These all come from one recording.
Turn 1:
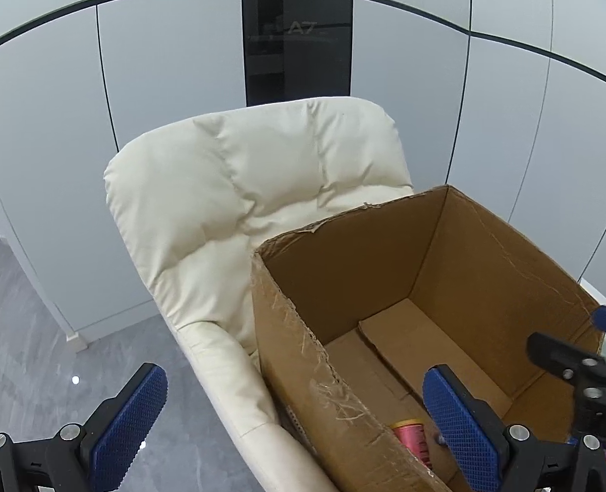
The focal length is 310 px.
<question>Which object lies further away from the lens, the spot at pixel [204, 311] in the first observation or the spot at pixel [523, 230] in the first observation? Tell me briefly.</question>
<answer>The spot at pixel [523, 230] in the first observation is the more distant one.</answer>
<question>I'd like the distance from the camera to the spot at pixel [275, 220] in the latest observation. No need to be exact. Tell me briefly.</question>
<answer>0.47 metres from the camera.</answer>
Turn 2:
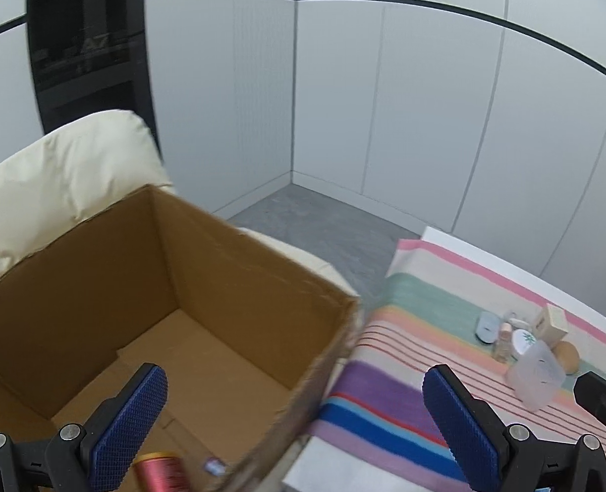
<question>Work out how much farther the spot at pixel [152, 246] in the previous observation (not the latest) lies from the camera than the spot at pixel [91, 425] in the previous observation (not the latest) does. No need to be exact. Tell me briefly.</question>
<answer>The spot at pixel [152, 246] in the previous observation (not the latest) is farther by 0.26 metres.</answer>
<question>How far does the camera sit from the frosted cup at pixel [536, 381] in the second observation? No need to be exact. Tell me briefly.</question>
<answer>I'd say 0.28 metres.</answer>
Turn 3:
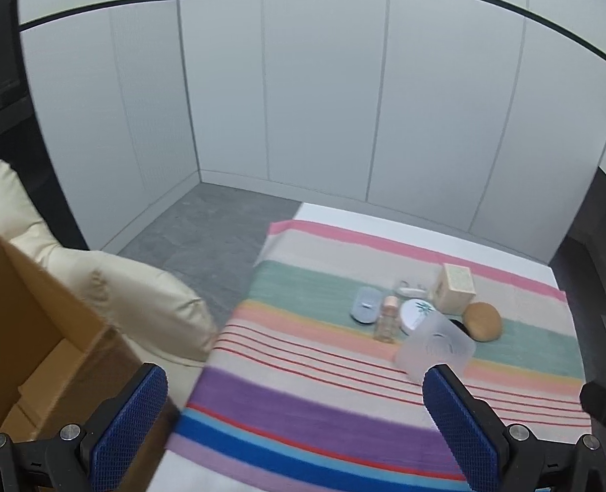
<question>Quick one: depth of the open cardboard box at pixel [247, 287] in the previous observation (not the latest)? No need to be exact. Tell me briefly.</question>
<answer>About 0.29 metres.</answer>
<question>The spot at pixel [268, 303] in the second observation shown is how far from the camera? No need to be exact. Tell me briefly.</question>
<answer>That's 0.29 metres.</answer>
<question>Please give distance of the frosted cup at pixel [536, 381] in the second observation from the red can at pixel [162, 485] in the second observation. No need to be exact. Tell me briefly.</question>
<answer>It comes to 0.46 metres.</answer>
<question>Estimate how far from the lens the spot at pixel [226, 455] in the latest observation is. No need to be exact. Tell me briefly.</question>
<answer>About 0.24 metres.</answer>
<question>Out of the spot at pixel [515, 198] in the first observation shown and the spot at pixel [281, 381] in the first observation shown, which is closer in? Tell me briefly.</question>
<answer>The spot at pixel [281, 381] in the first observation shown, by the look of it.</answer>
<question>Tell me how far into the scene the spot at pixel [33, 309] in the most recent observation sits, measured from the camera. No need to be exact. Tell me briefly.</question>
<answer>That's 0.30 metres.</answer>
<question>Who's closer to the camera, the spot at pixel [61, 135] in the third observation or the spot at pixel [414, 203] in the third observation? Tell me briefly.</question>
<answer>Looks like the spot at pixel [61, 135] in the third observation.</answer>
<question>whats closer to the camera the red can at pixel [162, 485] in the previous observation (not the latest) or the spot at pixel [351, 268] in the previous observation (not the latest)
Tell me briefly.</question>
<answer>That's the red can at pixel [162, 485] in the previous observation (not the latest).</answer>
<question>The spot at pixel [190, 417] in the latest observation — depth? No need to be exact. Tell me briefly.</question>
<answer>That's 0.27 metres.</answer>
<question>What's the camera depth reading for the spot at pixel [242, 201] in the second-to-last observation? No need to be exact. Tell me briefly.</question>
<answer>It's 1.42 metres away.</answer>
